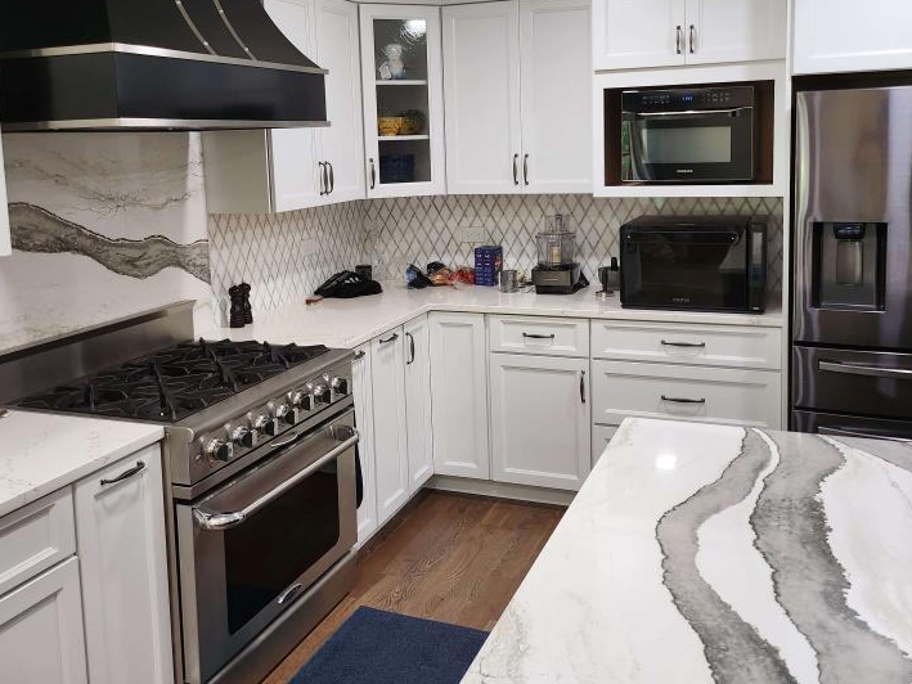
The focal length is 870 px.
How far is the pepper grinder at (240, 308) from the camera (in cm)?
345.7
